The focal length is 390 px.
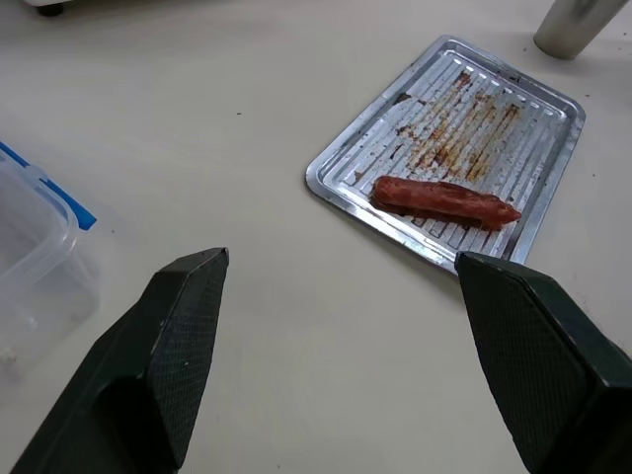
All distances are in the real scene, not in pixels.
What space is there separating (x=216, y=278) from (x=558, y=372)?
0.237ft

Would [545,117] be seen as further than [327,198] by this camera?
Yes

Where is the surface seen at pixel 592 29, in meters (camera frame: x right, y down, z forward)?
(0.254, -0.190, 0.342)

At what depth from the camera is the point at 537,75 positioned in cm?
34.4

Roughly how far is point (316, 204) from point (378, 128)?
0.085 metres

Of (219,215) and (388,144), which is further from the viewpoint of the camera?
(388,144)

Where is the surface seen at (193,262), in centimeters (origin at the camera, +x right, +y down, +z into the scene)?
(-2.6, 0.5, 8.5)

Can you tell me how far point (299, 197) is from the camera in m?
0.232

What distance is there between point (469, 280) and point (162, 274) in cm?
7.1

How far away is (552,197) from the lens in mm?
259

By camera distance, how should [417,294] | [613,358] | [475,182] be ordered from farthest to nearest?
[475,182] → [417,294] → [613,358]

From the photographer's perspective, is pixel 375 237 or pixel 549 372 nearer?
pixel 549 372

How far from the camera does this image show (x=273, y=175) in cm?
23.9

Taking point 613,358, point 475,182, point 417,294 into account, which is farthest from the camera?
point 475,182

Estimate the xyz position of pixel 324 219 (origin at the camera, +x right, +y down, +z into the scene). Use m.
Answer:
(0.007, -0.011, 0.225)

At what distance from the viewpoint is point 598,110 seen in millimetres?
327

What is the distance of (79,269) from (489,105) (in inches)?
12.28

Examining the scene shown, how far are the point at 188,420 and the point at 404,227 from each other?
18.5cm

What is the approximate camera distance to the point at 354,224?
0.743ft

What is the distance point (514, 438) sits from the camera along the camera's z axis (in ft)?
0.236

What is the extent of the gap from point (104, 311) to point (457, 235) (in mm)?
198

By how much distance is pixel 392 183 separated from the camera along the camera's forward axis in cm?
23.9

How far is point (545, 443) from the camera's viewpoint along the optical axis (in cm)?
6.3
